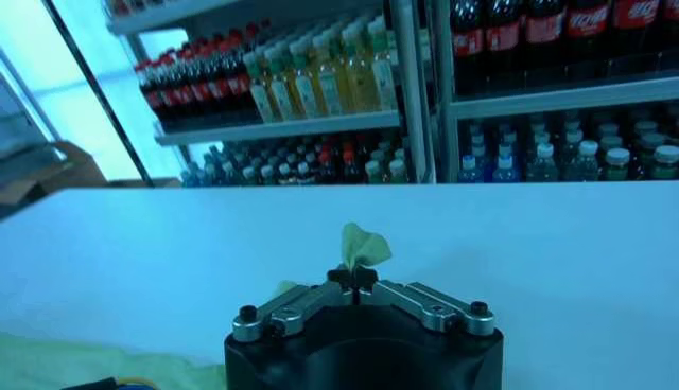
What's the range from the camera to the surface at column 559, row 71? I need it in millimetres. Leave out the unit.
706
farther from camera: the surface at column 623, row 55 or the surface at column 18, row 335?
surface at column 623, row 55
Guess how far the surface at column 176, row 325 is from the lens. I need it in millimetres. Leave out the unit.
421
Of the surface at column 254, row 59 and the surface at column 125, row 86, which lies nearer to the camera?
surface at column 254, row 59
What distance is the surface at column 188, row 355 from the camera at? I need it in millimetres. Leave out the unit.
381
